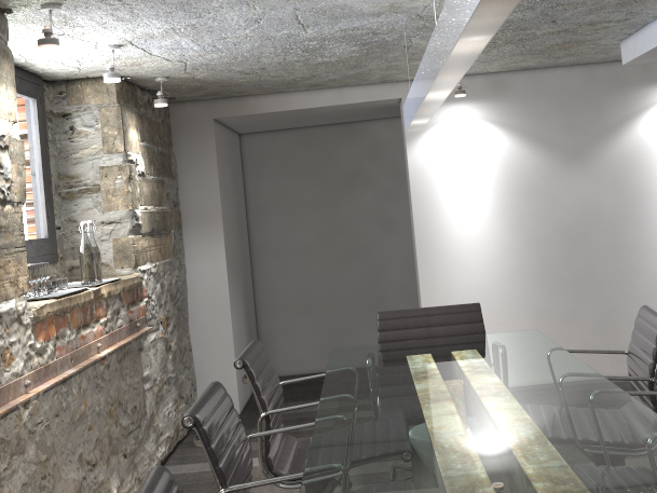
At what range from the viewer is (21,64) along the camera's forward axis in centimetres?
459

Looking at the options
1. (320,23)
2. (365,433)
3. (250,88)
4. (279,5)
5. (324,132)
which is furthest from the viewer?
(324,132)

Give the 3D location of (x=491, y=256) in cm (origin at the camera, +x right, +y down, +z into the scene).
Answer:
(111, 7, 648)

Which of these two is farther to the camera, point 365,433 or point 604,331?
point 604,331

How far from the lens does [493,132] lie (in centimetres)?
644

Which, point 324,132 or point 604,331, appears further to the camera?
point 324,132

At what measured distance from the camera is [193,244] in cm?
655

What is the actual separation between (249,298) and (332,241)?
2.73 ft

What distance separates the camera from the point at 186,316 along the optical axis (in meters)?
6.45

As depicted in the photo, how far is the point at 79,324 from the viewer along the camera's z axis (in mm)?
4068

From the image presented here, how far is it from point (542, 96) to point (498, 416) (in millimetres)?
4186

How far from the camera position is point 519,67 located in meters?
6.28

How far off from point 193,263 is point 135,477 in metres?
2.01

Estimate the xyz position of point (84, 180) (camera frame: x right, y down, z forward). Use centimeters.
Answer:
(-131, -36, 519)

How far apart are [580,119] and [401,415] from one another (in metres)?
4.17

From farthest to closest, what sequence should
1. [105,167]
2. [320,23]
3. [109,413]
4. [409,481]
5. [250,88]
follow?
1. [250,88]
2. [105,167]
3. [109,413]
4. [320,23]
5. [409,481]

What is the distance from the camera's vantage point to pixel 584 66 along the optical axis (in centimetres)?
640

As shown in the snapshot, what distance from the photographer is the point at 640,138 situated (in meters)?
6.41

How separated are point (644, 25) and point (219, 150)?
301 cm

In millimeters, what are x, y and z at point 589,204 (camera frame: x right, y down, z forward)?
(1776, -286, 6441)

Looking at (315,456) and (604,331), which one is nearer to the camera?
(315,456)

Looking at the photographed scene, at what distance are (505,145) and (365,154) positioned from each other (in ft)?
5.45

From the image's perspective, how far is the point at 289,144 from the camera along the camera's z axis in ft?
25.8
